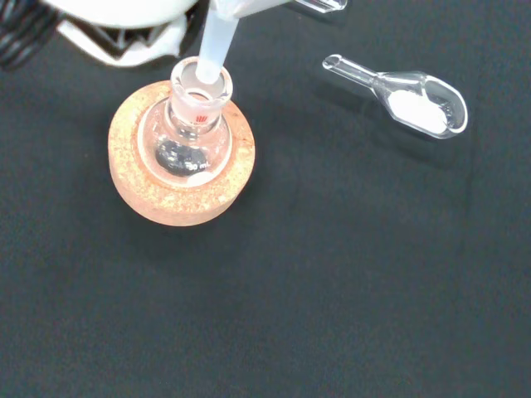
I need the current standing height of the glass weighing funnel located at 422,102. Around 22mm.
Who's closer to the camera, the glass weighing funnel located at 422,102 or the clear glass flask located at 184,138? The clear glass flask.
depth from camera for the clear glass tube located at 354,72 Around 341mm.
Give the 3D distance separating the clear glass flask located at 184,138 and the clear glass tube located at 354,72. Around 148mm.
